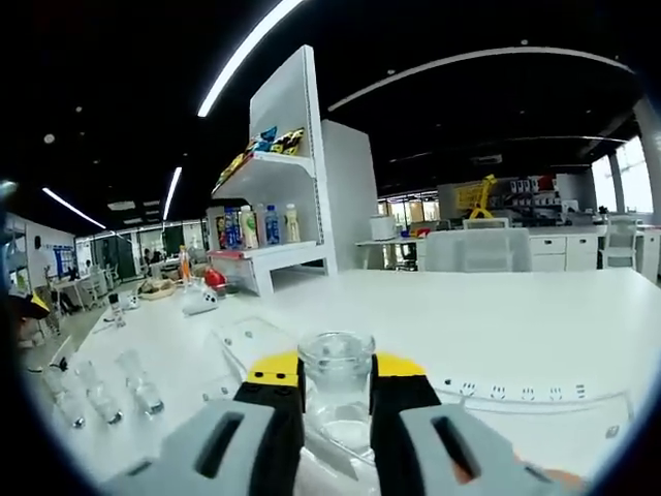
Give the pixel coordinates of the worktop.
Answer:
(537, 320)

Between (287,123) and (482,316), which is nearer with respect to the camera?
(482,316)

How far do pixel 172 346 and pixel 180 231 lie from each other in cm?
789.7

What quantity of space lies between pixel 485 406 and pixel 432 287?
0.48 metres

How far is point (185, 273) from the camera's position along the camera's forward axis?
959mm

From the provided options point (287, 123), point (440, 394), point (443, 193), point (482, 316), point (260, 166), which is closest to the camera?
point (440, 394)

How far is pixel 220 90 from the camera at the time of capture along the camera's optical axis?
1.58 metres

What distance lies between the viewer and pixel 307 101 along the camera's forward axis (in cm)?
90.6

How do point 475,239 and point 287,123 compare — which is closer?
point 475,239

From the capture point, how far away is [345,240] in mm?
2930

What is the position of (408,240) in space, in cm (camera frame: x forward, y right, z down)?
(230.1, 75.6, -9.3)

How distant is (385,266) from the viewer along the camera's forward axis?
3485 mm

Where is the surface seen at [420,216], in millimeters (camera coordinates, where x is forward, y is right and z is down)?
(4941, 1957, -774)

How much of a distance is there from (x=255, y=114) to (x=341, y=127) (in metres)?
2.02

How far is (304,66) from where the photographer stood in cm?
88.1

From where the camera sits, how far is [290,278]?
1.03m

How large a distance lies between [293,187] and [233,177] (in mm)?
299

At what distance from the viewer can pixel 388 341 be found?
36.6 cm
